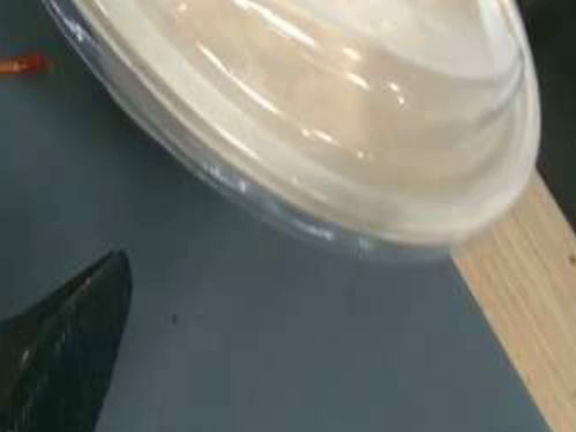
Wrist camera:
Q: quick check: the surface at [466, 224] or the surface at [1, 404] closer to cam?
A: the surface at [1, 404]
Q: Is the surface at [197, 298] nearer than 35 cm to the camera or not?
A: yes
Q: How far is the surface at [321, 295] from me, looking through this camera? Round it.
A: 22 cm
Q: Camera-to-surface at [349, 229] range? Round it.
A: 16 cm
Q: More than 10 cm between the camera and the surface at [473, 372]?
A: yes
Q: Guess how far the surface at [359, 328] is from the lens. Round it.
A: 23 cm
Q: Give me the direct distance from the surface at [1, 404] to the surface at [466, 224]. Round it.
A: 15 cm
